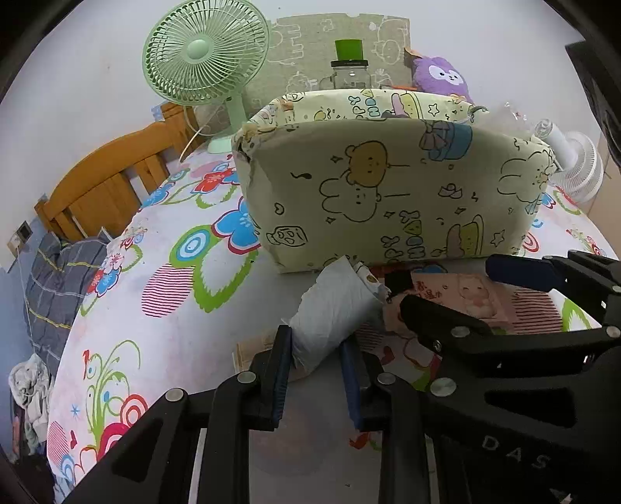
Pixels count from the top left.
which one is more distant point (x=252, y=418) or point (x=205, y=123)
Point (x=205, y=123)

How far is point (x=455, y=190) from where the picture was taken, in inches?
~4.2 in

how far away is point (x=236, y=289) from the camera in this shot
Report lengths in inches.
~6.5 in

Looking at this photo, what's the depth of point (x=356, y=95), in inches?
~7.2 in

